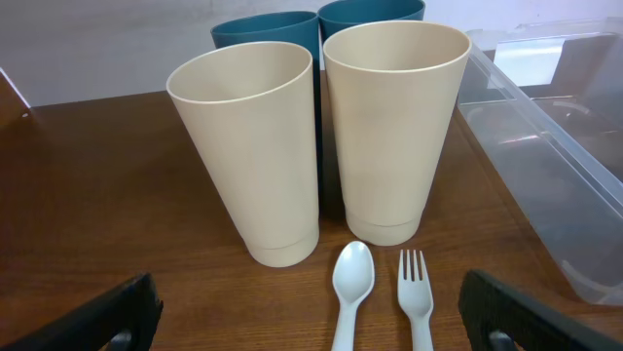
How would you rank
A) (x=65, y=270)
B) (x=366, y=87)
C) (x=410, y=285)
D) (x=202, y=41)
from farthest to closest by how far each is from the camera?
1. (x=202, y=41)
2. (x=65, y=270)
3. (x=410, y=285)
4. (x=366, y=87)

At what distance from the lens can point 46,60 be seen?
0.572m

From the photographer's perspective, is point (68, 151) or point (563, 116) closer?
point (563, 116)

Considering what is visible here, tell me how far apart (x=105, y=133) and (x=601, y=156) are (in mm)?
668

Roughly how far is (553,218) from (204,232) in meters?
0.302

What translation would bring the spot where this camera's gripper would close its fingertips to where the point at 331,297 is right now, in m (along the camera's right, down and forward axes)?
(0.016, 0.063, 0.156)

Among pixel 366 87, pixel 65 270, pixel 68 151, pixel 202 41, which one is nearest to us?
pixel 366 87

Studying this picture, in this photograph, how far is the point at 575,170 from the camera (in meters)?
0.191

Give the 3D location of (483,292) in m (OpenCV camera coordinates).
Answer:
(0.045, 0.031, 0.084)

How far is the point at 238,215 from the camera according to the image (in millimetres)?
235

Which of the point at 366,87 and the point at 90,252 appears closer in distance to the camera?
the point at 366,87

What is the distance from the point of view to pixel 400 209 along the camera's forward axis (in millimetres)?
250

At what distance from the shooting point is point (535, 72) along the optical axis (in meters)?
0.403

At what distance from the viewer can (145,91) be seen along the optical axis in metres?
0.614

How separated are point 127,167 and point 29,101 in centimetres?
38.8

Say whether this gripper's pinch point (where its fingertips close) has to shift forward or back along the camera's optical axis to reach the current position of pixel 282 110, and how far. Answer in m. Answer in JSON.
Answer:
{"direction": "forward", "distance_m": 0.080}

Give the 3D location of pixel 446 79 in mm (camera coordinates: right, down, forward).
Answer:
(75, -54, 176)

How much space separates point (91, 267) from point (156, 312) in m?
0.268

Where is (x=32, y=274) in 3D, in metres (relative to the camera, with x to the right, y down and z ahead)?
(-0.271, 0.095, 0.303)

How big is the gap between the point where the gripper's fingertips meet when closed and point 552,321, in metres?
0.059

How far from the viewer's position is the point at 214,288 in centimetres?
26.9

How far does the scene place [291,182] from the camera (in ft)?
0.701

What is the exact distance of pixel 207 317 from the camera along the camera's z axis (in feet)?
0.820

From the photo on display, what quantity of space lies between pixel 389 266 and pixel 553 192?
5.17 inches

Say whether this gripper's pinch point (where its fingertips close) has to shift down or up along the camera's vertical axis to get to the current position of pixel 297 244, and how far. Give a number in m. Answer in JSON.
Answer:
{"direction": "down", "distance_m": 0.023}

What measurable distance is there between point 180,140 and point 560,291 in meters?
0.463

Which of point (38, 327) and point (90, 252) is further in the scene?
point (90, 252)
